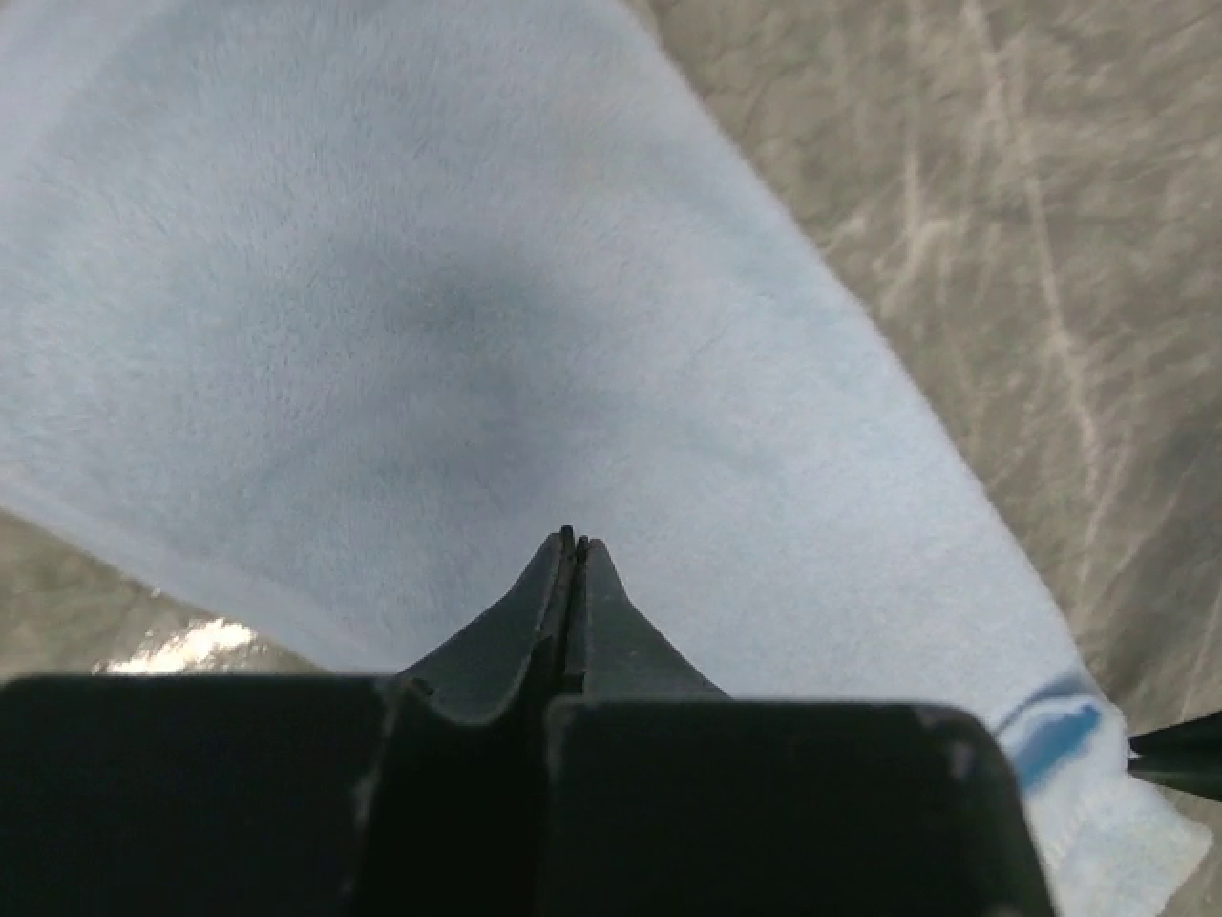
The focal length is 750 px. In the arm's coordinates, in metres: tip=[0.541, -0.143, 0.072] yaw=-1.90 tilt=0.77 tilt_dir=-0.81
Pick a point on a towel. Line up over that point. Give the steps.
Towel: pixel (388, 291)
Spot straight below the gripper: (510, 493)
Gap right in the image ≈ -0.028 m
Gap up in the image ≈ 0.051 m
Image right, in the arm's axes = (cos(yaw), sin(yaw)) = (cos(-1.90), sin(-1.90)) = (-0.323, -0.946)
Image up, in the arm's axes = (-sin(yaw), cos(yaw)) = (0.946, -0.323)
Move = gap right × image right + gap up × image up = -0.028 × (-0.323, -0.946) + 0.051 × (0.946, -0.323) = (0.057, 0.010) m
Goal = tip + move = (0.541, -0.143) + (0.057, 0.010) = (0.598, -0.133) m
Length of the move = √(0.057² + 0.010²) = 0.058 m
Already lined up (within 0.02 m)? 0.058 ≥ 0.02, so no
